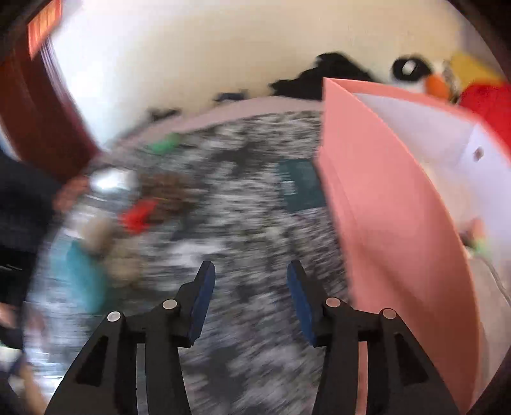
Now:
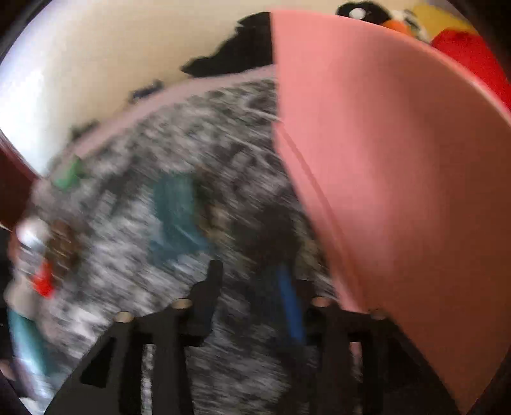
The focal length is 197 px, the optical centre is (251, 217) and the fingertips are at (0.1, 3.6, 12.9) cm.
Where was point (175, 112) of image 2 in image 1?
[278, 119]
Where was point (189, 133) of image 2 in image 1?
[298, 136]
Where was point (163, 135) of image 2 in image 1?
[273, 132]
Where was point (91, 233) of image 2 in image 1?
[208, 187]
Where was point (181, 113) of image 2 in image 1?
[284, 121]
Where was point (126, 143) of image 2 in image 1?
[234, 130]
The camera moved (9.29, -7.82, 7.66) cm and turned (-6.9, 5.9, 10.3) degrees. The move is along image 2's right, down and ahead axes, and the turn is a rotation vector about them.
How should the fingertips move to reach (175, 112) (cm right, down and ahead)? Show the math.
Match in image 1: (278, 119)
Lens distortion: too large to triangulate
Depth ≈ 24.5 cm
Right of the camera ≈ -11.2 cm
Down from the camera ≈ -15.5 cm
From the fingertips = (right, down, depth) − fingertips = (-11.2, -15.5, 24.5) − (0.1, 3.6, 12.9) = (-11.3, -19.1, 11.6) cm
If I closed now, would that point be between the fingertips? no
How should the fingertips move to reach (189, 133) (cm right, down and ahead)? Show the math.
Match in image 1: (298, 136)
Lens distortion: too large to triangulate
Depth ≈ 21.0 cm
Right of the camera ≈ -7.3 cm
Down from the camera ≈ -9.9 cm
From the fingertips = (right, down, depth) − fingertips = (-7.3, -9.9, 21.0) − (0.1, 3.6, 12.9) = (-7.4, -13.5, 8.1) cm
If I closed now, would that point be between the fingertips? no
